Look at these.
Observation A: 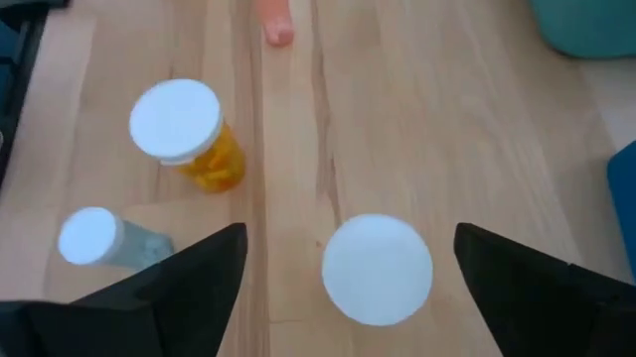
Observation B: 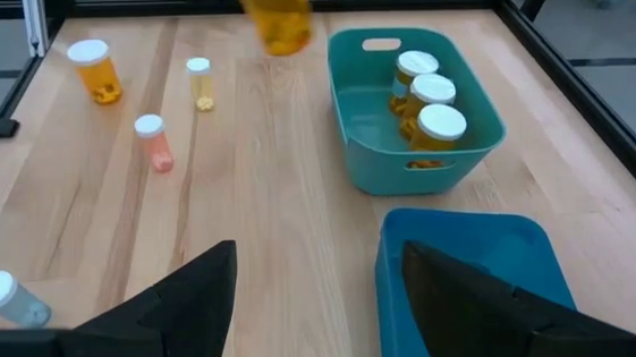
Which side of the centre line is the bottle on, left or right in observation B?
left

